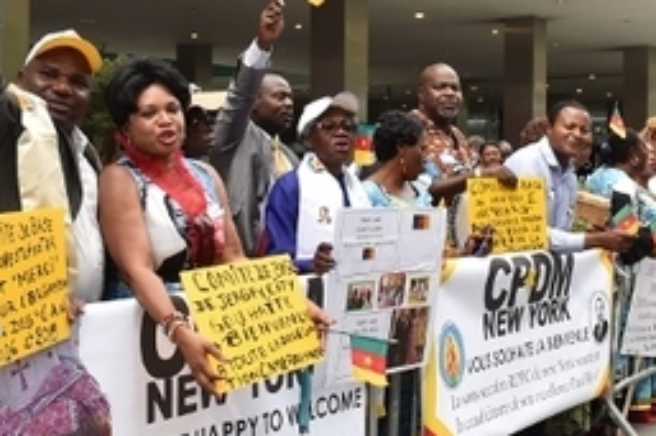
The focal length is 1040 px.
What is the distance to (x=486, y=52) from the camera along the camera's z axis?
23.3 metres

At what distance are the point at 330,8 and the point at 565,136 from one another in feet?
28.4

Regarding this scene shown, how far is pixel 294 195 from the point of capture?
4.19 metres

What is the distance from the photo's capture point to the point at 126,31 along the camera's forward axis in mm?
20112

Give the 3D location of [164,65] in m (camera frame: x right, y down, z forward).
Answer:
(-0.52, -0.49, 3.28)

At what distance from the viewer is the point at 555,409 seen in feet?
17.4

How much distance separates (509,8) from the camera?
56.8 feet

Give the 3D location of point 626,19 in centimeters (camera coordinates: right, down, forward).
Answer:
(520, -349, 1841)

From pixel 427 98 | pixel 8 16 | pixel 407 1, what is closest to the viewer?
pixel 427 98

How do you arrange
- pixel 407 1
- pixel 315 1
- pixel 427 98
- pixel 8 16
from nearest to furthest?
pixel 315 1
pixel 427 98
pixel 8 16
pixel 407 1

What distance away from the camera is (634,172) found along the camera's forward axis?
6673mm

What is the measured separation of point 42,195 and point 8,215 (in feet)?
1.42

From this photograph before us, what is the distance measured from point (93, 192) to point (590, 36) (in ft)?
61.4

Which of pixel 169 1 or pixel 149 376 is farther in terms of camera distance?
pixel 169 1

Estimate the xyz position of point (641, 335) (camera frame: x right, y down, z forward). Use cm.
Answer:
(185, 69, 626)

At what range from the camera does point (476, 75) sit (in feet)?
93.7

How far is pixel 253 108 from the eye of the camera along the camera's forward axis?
195 inches

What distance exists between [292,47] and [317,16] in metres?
8.02

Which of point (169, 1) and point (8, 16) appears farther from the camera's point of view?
point (169, 1)

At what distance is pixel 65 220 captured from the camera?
9.60 feet

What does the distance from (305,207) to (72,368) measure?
150cm

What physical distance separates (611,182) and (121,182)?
3.85 metres

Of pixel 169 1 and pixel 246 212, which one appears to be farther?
pixel 169 1
